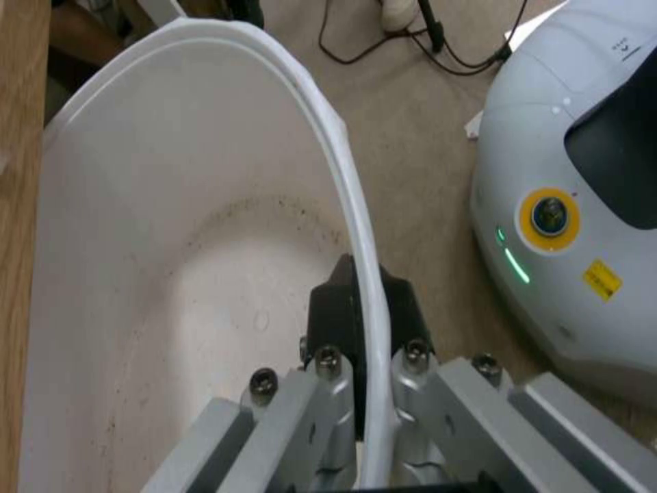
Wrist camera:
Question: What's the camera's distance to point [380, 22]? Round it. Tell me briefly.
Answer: Close to 1.14 m.

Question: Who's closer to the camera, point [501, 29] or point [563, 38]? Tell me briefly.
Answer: That's point [563, 38].

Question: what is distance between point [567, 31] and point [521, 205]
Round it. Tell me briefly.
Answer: Somewhere around 0.28 m.

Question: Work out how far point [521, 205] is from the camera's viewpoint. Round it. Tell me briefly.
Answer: Maybe 0.56 m.

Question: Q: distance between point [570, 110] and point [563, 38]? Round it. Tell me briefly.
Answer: It comes to 0.12 m.

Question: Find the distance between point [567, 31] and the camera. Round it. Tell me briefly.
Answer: Close to 0.61 m.

